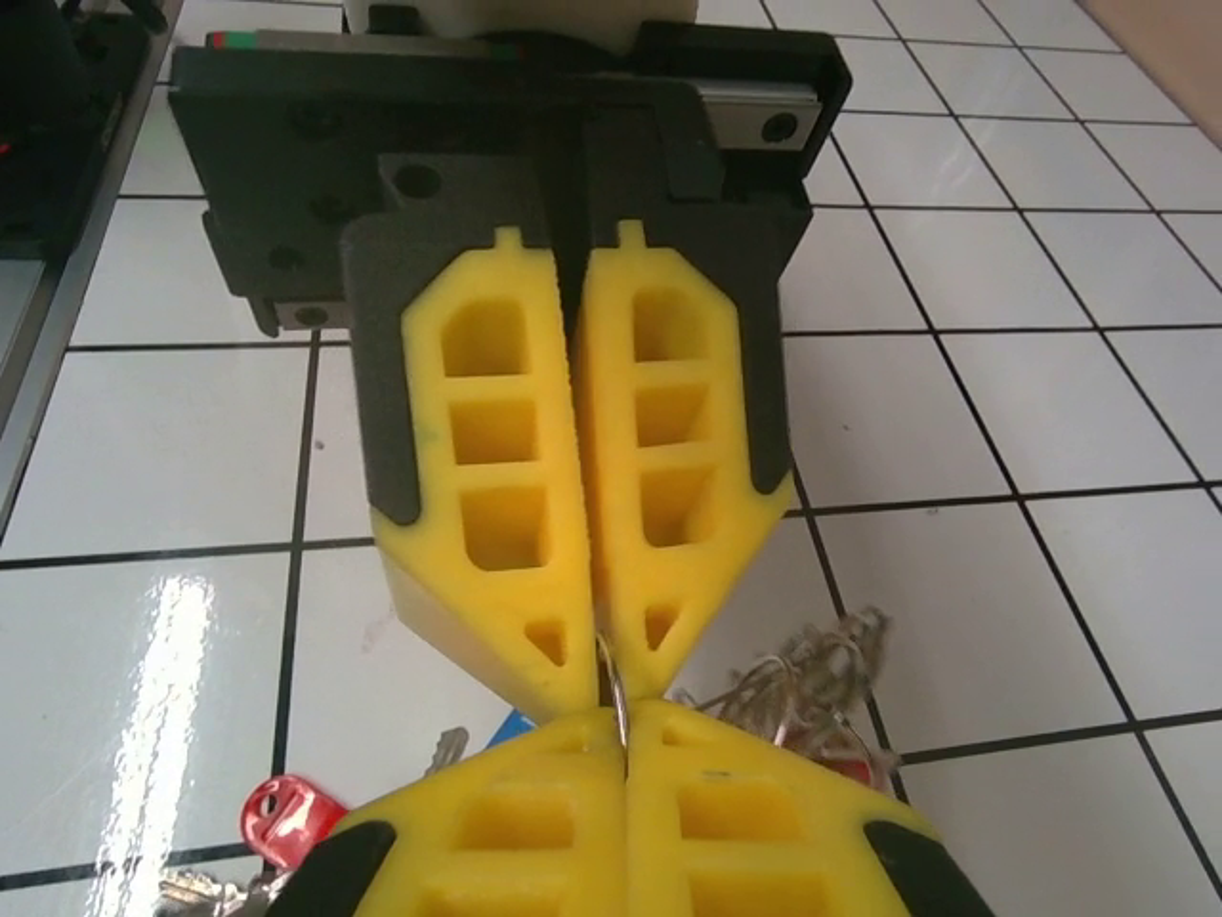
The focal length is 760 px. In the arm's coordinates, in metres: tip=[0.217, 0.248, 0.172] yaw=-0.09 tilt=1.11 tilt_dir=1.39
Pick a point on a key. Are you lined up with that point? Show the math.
Key: pixel (451, 744)
Where the gripper would land, going straight down: (534, 908)
Offset right in the image ≈ -0.029 m
Offset up in the image ≈ 0.047 m
Image right, in the arm's axes = (cos(yaw), sin(yaw)) = (cos(-0.09), sin(-0.09)) = (0.996, -0.090)
Image up, in the arm's axes = (-sin(yaw), cos(yaw)) = (0.090, 0.996)
Move = offset right · image right + offset up · image up = -0.029 · (0.996, -0.090) + 0.047 · (0.090, 0.996) = (-0.025, 0.049) m
Target = tip + move = (0.217, 0.248) + (-0.025, 0.049) = (0.192, 0.297) m
Distance to move = √((-0.025)² + 0.049²) = 0.055 m
Lined up (within 0.02 m)? 0.055 ≥ 0.02, so no
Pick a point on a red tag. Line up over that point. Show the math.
Red tag: pixel (291, 812)
Where the gripper would land, going straight down: (534, 908)
Offset right in the image ≈ -0.074 m
Offset up in the image ≈ 0.024 m
Image right, in the arm's axes = (cos(yaw), sin(yaw)) = (cos(-0.09), sin(-0.09)) = (0.996, -0.090)
Image up, in the arm's axes = (-sin(yaw), cos(yaw)) = (0.090, 0.996)
Move = offset right · image right + offset up · image up = -0.074 · (0.996, -0.090) + 0.024 · (0.090, 0.996) = (-0.072, 0.031) m
Target = tip + move = (0.217, 0.248) + (-0.072, 0.031) = (0.145, 0.279) m
Distance to move = √((-0.072)² + 0.031²) = 0.078 m
Lined up before the move (within 0.02 m)? 0.078 ≥ 0.02, so no
